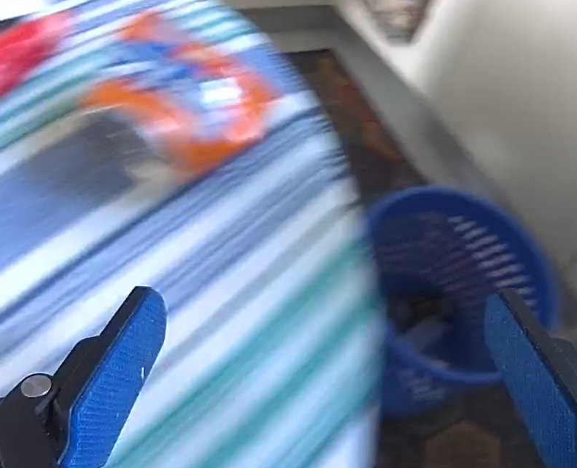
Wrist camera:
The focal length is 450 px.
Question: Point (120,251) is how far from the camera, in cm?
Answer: 19.0cm

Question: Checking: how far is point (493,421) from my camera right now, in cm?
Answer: 56.3cm

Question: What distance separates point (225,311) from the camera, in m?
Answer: 0.182m

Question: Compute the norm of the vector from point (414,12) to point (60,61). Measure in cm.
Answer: 70.1cm

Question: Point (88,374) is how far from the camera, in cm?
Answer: 7.8cm

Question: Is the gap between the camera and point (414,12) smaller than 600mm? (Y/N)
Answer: N

